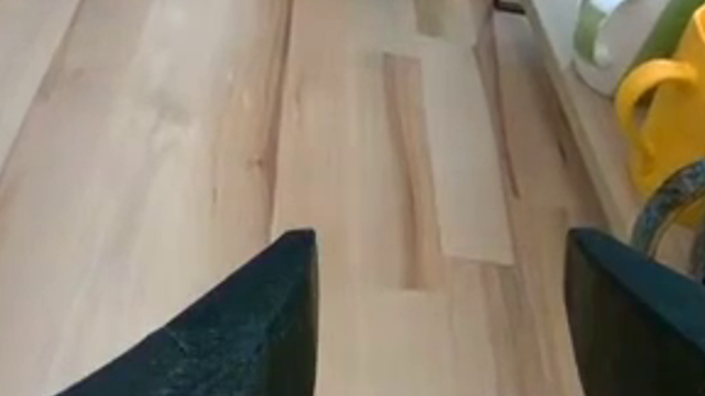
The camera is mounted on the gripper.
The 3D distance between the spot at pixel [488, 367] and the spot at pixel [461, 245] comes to 76 mm.
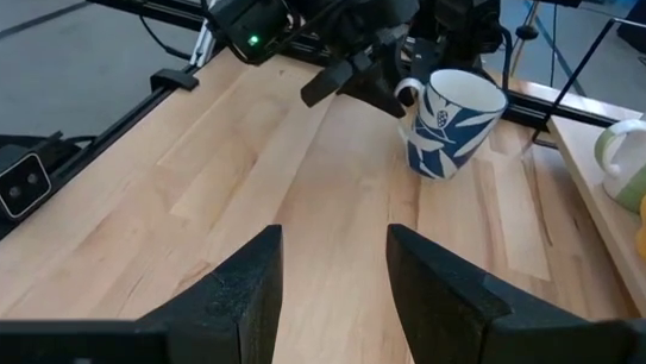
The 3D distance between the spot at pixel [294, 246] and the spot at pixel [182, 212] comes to 110 mm.
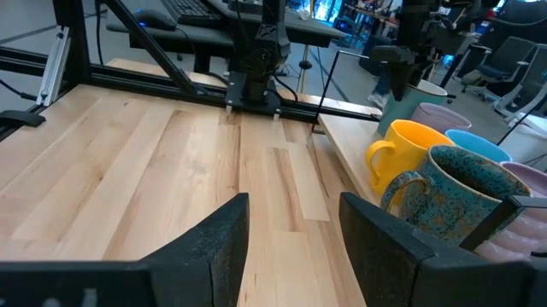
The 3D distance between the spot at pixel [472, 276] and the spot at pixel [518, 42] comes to 5806 mm.
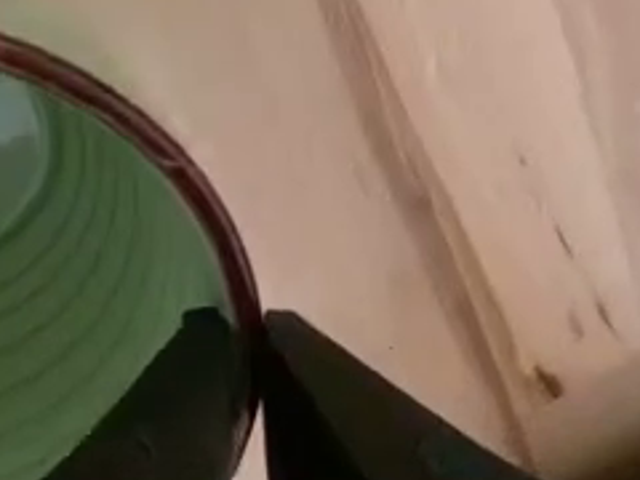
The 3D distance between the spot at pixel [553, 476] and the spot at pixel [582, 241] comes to 82 mm.
